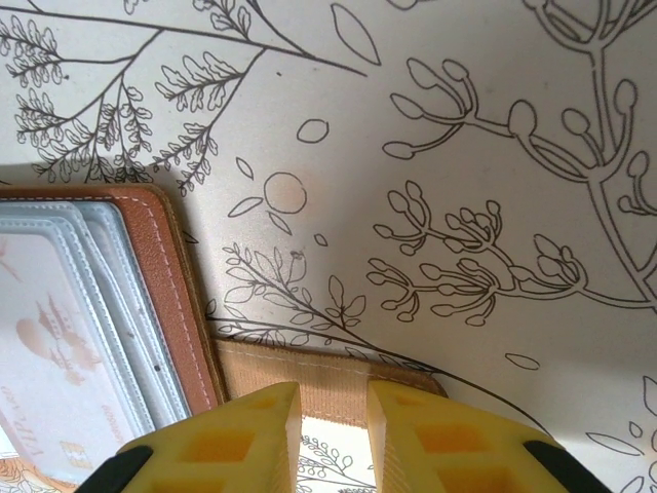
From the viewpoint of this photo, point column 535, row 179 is 7 centimeters away.
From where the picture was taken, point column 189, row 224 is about 9 centimeters away.
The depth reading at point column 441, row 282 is 8 centimeters.
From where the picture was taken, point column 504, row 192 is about 7 centimeters away.
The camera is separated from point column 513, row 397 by 9 centimeters.
